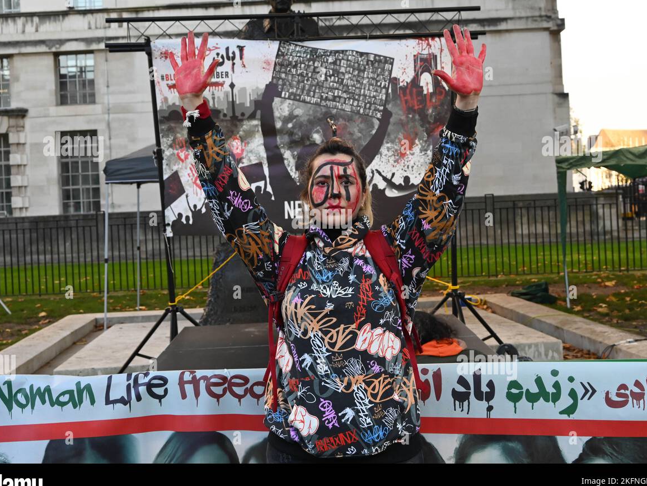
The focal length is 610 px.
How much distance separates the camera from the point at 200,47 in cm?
252

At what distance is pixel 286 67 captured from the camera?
620cm

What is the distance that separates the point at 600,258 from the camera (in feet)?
57.3

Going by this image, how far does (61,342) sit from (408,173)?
5.16 metres

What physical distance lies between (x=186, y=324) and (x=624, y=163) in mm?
6756

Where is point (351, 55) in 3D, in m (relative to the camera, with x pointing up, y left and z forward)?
(1.92, -0.28, 6.23)

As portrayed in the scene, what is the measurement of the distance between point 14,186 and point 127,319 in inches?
746

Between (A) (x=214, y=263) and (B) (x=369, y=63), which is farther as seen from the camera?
(A) (x=214, y=263)

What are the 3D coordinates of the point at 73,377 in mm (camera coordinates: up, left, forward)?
(-820, 1528, 3705)

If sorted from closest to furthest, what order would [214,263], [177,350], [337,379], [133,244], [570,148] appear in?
[337,379] < [177,350] < [214,263] < [570,148] < [133,244]

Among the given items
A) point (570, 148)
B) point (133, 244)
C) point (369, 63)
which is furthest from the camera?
point (133, 244)

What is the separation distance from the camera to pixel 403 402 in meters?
2.37

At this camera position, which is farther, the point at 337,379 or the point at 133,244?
the point at 133,244

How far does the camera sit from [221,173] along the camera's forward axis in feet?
7.90

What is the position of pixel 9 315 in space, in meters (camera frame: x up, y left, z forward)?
(-1.32, 5.70, 11.04)

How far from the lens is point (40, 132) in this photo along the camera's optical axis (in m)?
25.6

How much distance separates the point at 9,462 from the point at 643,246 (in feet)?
67.6

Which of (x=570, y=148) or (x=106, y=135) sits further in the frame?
(x=106, y=135)

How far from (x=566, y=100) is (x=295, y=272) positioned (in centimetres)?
2626

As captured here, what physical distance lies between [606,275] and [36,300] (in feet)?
41.8

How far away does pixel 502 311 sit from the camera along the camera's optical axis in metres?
10.0

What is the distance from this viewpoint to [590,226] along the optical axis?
2247 centimetres

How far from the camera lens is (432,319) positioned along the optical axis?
522cm
